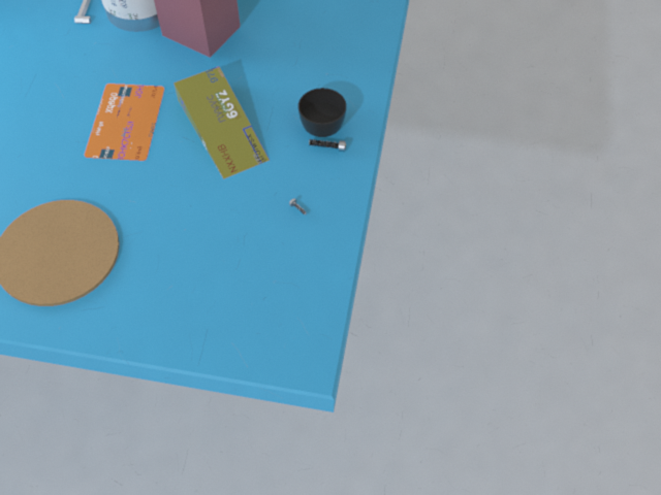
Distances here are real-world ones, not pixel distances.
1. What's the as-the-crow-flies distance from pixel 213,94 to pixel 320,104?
3.7 inches
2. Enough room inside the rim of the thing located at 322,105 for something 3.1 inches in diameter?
no
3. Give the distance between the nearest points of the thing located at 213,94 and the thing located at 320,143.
1.4 inches
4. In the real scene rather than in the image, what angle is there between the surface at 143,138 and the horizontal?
0 deg
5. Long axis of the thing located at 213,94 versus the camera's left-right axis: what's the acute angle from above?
62 deg
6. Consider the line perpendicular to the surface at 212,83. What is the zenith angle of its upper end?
13 deg
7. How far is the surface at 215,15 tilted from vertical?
0 deg
